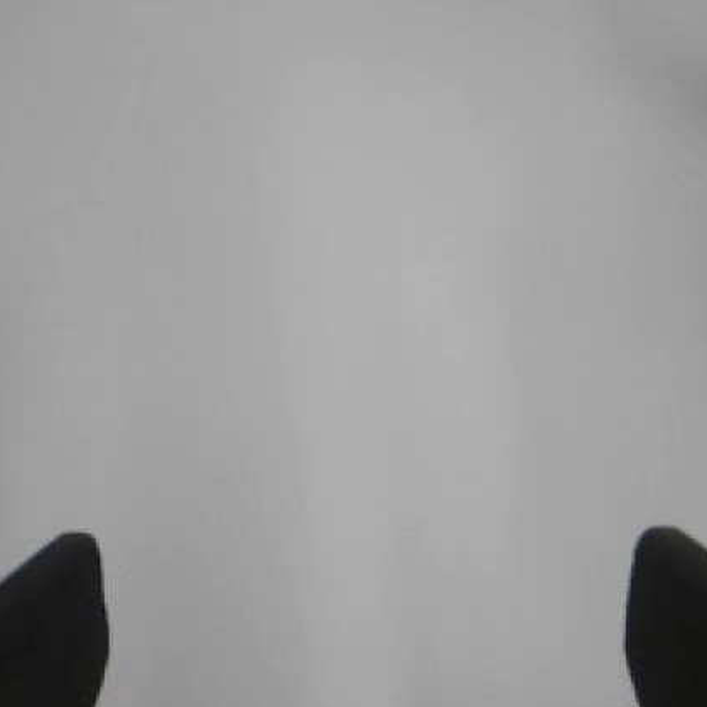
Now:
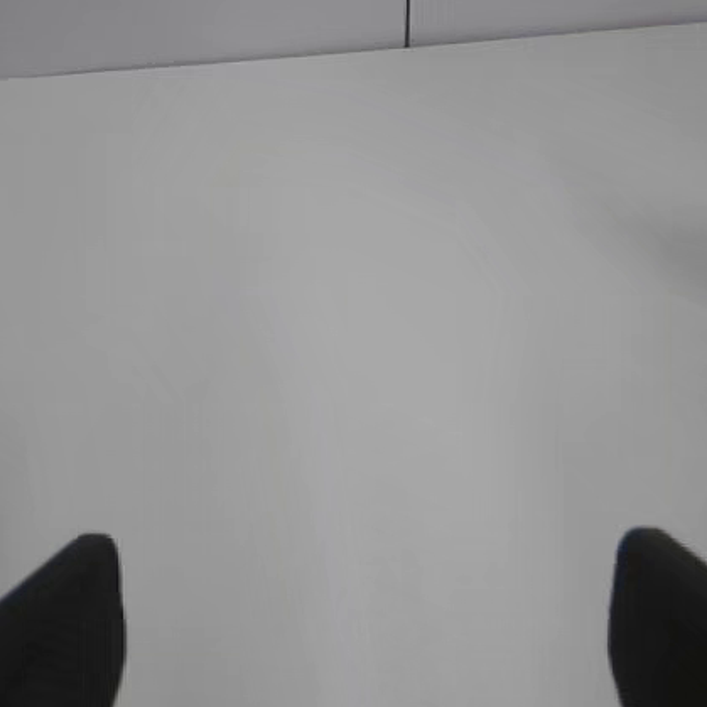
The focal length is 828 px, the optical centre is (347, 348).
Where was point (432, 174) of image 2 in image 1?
[438, 3]
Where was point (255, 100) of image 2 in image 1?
out of view
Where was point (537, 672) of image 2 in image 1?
[536, 567]
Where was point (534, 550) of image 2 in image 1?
[537, 441]
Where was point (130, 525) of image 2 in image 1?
[112, 411]
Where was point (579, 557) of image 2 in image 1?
[584, 448]
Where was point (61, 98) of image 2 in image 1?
out of view
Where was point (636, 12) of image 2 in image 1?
out of view
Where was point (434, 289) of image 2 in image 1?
[438, 145]
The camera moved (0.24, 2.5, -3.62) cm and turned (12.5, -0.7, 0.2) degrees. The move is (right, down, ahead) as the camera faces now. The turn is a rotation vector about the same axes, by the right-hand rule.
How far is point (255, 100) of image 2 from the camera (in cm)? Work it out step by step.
Same point in image 1: out of view, so can't triangulate
Estimated depth ≈ 64.4 cm
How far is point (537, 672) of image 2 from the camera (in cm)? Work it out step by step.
Same point in image 1: (536, 567)
Lens distortion: small
Without the rotation = (536, 567) rotated by (-12.5, 0.7, -0.2) degrees = (565, 776)
Shift in y = 776 - 672 = 104 px
Pixels from centre = 776 - 348 = 428 px
Depth = (focal length * move down - pixels from centre * move ahead) / shift = (828 * 2.5 - 428 * (-3.62)) / 104 = (2070 - (-1549.36)) / 104 = 3619.36 / 104 = 34.8 cm
